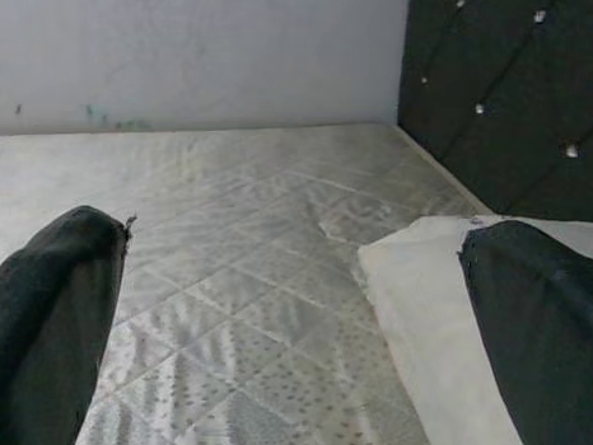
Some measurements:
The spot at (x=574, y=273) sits three inches from the camera.
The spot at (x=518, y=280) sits three inches from the camera.
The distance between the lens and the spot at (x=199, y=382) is twenty-four inches.
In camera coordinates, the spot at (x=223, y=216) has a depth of thirty-eight inches.
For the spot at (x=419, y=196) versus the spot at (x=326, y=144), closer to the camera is the spot at (x=419, y=196).
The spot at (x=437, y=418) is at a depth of twenty inches.
